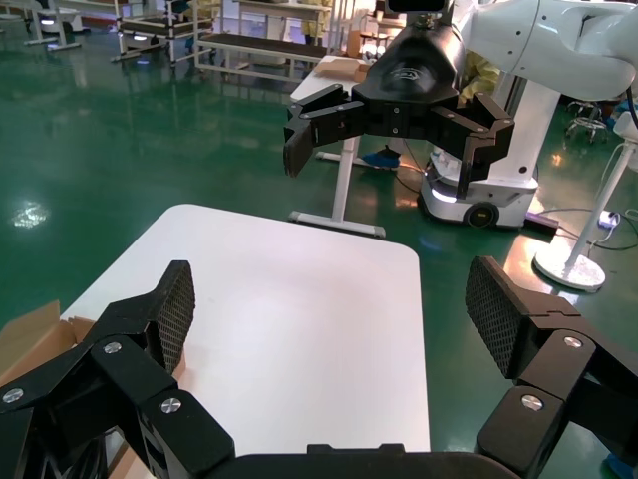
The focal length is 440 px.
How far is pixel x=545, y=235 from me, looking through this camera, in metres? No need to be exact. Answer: 2.38 metres
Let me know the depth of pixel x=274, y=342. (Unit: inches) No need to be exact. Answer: 27 inches
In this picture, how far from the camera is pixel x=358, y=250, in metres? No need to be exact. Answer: 0.92 metres
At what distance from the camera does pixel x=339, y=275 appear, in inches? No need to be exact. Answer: 33 inches
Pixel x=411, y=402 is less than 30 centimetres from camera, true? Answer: nope
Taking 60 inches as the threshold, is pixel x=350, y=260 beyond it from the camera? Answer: nope
